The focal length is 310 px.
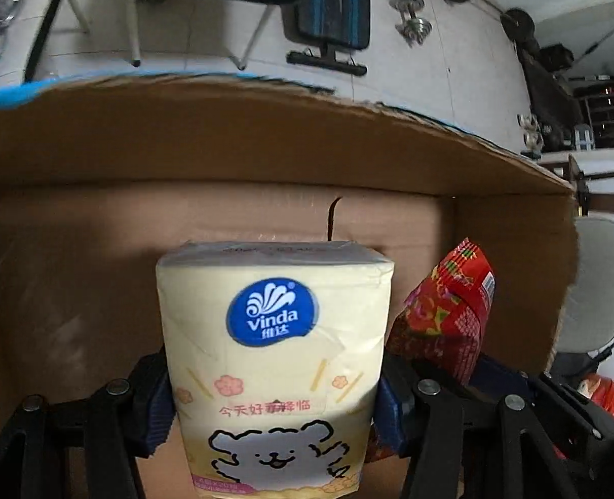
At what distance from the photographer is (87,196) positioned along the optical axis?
0.128m

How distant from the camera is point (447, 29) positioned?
1180 millimetres

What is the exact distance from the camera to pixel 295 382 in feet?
0.272

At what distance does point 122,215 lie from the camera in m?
0.137

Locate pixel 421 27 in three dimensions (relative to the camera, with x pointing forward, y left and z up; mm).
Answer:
(975, -501, 891)

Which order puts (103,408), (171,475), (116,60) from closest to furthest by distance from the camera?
(103,408) < (171,475) < (116,60)

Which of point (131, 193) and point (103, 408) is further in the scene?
point (131, 193)

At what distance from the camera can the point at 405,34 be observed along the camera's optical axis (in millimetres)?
1041

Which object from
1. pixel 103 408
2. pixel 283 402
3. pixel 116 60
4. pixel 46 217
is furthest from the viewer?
pixel 116 60

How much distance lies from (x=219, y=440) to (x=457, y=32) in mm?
1861

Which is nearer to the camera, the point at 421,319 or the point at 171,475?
the point at 421,319

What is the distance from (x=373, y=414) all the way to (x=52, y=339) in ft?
0.540

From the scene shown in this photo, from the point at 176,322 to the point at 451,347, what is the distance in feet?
0.334

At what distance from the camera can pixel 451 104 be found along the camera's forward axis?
3.947 feet

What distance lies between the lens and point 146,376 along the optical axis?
3.18 inches

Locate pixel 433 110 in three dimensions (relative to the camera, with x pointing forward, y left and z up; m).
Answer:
(1.152, -0.553, 0.577)

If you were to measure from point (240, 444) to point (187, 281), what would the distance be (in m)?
0.055

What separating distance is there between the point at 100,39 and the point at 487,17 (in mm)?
2172

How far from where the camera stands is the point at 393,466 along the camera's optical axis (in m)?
0.214

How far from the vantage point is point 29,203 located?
113mm

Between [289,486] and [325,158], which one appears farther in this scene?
[325,158]

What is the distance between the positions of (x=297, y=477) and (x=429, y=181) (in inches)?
6.17

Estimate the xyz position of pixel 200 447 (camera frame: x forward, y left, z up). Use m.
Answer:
(0.082, 0.032, -0.065)
